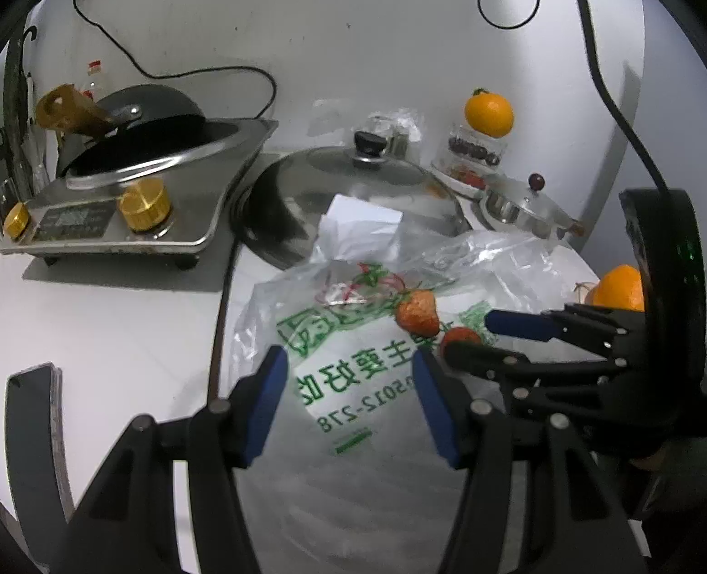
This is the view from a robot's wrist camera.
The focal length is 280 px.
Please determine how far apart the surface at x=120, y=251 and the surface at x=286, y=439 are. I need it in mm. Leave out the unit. 178
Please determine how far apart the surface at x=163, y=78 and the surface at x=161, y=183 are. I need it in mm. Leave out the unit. 508
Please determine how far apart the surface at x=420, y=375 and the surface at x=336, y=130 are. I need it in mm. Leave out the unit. 557
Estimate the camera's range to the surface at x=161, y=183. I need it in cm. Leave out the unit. 15.3
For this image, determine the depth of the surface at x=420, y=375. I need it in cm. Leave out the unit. 10.7
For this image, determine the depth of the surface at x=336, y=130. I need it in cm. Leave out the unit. 52.2
